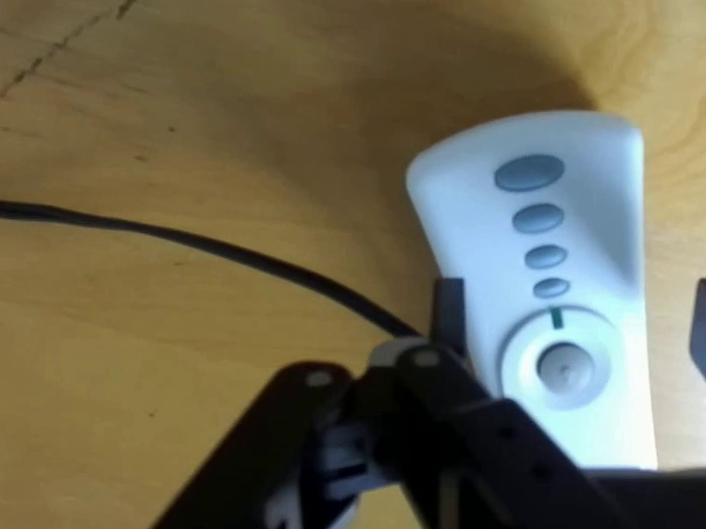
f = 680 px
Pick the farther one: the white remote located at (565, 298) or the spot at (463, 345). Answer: the white remote located at (565, 298)
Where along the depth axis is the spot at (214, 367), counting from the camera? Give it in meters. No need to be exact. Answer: 0.22 m
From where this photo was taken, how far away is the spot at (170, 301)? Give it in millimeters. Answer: 217 mm
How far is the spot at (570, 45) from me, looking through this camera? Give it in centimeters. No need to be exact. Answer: 18 cm
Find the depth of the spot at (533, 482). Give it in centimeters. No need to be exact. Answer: 8 cm
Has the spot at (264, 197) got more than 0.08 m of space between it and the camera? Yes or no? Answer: yes
